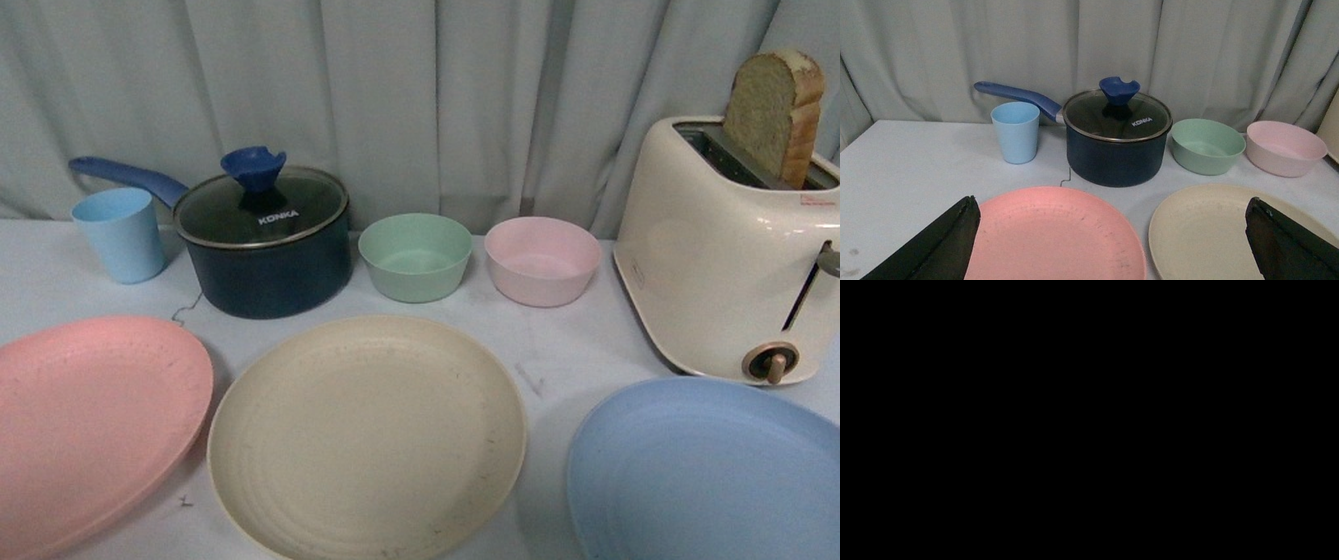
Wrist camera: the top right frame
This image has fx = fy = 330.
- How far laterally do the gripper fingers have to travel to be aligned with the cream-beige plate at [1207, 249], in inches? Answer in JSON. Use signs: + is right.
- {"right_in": 6.0}
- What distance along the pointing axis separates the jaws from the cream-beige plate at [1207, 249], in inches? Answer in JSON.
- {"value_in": 7.5}
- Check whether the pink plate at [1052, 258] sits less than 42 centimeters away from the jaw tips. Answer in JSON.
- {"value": true}
